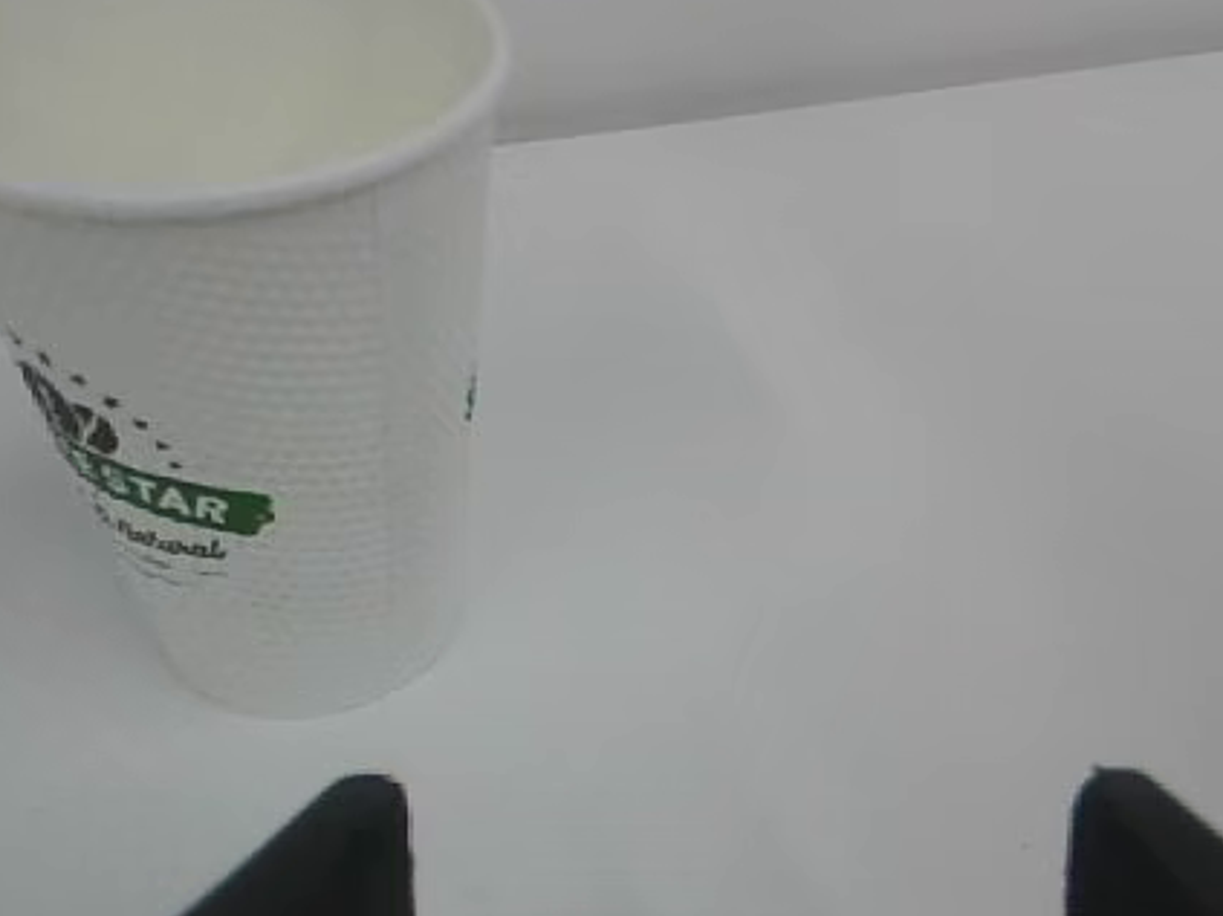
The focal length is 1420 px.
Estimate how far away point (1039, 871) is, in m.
0.25
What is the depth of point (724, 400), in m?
0.35
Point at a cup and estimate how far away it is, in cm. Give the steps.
Position in the image: (226, 322)
Opposite edges: (41, 412), (491, 173)
Span in the image = sqrt((491 - 41)^2 + (412 - 173)^2) = 510 px
Actual span ≈ 7.6 cm
Depth = focal length * actual span / span in the image = 1420 * 7.6 / 510 = 21.2 cm
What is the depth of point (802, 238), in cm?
40.4
